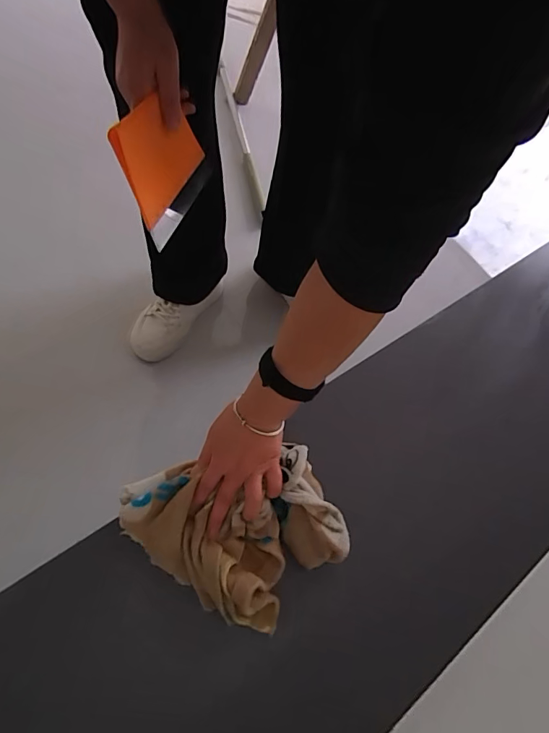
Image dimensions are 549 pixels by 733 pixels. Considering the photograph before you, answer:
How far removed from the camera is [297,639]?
539 mm

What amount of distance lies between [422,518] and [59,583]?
481mm

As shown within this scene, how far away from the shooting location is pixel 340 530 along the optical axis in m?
0.490

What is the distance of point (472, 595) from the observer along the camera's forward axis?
1.734 feet

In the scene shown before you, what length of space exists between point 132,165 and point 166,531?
0.396 m

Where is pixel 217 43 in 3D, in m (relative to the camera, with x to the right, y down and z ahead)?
(-0.074, -0.416, 0.547)

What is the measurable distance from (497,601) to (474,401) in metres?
0.283

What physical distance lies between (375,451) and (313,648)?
0.269m

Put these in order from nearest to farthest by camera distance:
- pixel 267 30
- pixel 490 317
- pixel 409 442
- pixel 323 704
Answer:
pixel 323 704
pixel 409 442
pixel 490 317
pixel 267 30

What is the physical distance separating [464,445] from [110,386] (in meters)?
1.091

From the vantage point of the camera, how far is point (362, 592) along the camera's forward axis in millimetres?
545

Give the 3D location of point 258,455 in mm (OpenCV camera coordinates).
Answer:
(-18, 102, 487)

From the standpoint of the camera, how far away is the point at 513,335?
72.6 cm

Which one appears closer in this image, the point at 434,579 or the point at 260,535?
the point at 260,535

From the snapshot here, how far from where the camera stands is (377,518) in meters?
0.595

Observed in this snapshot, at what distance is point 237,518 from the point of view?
495 mm

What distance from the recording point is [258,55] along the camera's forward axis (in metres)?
1.174

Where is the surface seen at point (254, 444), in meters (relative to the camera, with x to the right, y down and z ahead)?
(-0.023, 0.089, 0.485)

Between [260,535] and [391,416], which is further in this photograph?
[391,416]

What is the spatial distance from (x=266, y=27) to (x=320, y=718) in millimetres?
1441

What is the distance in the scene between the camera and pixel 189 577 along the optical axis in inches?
18.62

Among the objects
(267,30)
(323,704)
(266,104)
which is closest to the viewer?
(323,704)

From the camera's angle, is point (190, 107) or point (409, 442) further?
point (409, 442)
